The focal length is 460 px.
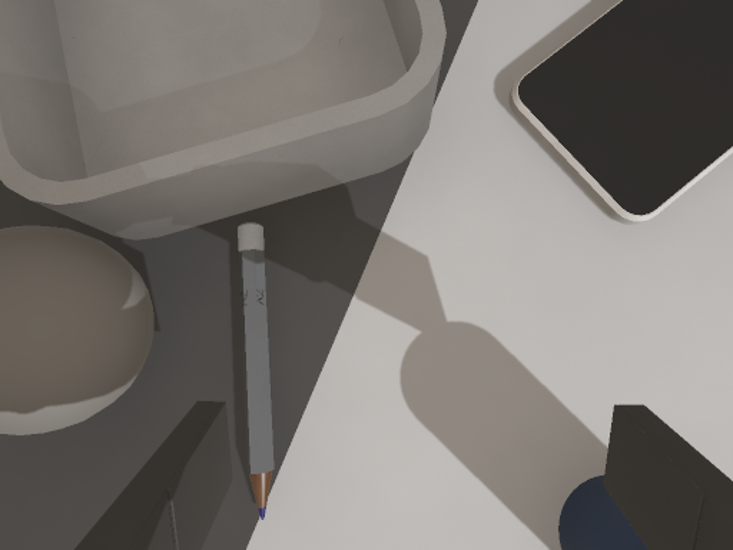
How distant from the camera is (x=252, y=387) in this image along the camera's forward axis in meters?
0.168

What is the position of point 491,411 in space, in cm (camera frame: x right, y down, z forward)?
(4.7, 5.1, 17.2)

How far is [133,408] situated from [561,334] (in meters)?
0.168

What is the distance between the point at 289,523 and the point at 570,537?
9.8 centimetres

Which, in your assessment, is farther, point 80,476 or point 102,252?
point 80,476

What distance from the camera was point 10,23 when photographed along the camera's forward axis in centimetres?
17.0

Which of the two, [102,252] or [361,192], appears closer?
[102,252]

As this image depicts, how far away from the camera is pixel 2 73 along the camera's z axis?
15.7 cm

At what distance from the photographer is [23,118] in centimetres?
16.2

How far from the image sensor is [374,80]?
19.3cm

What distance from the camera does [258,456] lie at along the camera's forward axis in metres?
0.164

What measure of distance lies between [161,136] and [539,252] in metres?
0.163

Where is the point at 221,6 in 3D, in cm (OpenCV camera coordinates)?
(-6.4, -11.9, 20.2)

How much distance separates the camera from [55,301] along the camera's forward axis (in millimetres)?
126

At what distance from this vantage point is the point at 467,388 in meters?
0.174

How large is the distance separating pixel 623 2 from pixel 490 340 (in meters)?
0.150

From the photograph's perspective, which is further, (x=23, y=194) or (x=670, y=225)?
(x=670, y=225)
